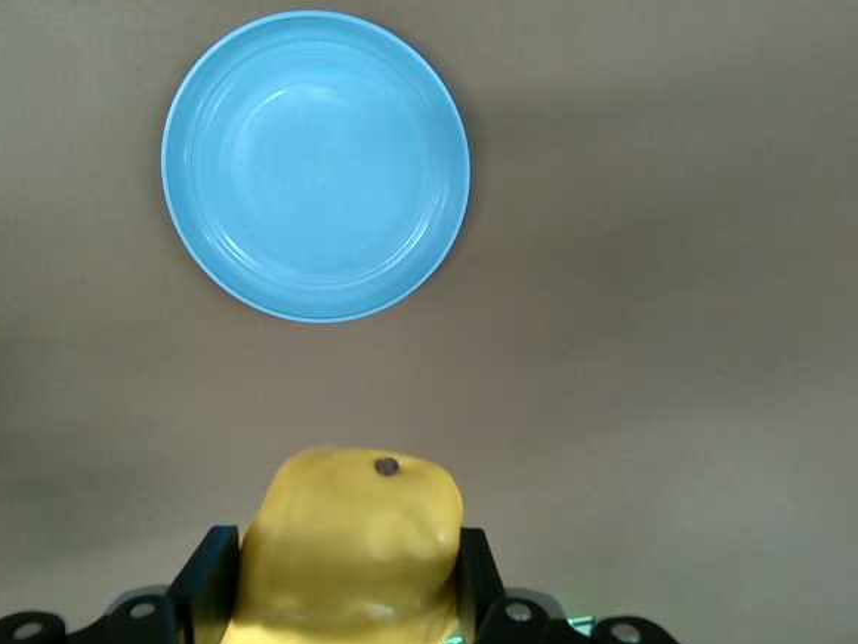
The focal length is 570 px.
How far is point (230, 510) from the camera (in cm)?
51.4
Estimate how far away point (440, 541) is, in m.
0.139
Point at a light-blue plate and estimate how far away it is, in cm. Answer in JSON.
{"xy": [317, 159], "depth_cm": 38.1}
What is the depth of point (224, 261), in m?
0.399
